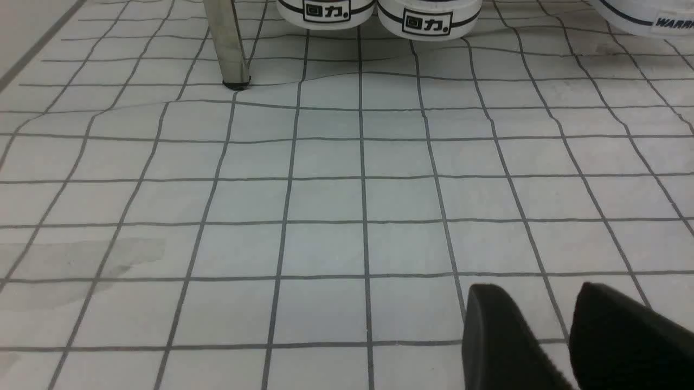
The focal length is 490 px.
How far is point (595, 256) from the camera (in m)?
0.276
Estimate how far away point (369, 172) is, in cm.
32.5
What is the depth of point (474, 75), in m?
0.407
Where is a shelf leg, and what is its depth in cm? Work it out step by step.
Pixel: (227, 43)
Endpoints: (214, 47), (241, 40)
Span in the image = sqrt((241 - 214)**2 + (47 - 40)**2) = 28 px
Real span ~ 2.1 cm
Depth = focal length * real span / span in the image = 490 * 2.1 / 28 = 36.8 cm
